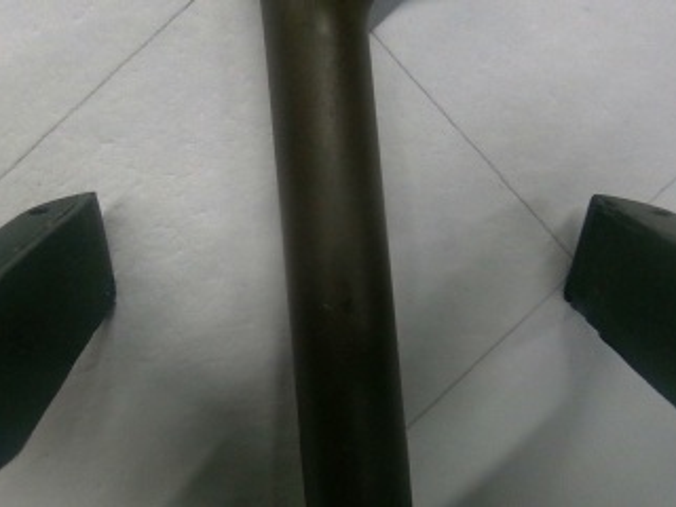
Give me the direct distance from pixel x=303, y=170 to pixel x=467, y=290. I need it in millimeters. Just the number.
43

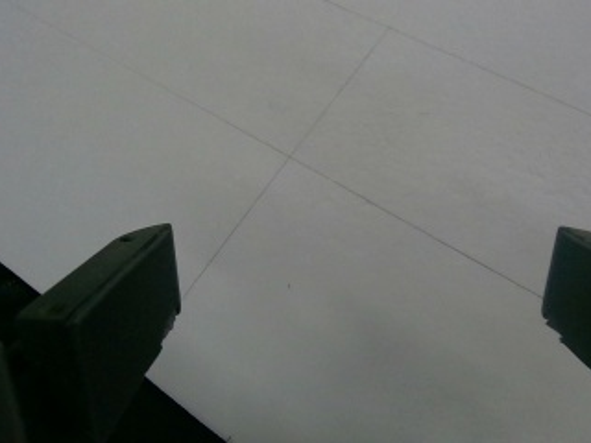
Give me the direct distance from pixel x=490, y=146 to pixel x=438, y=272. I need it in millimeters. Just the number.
66

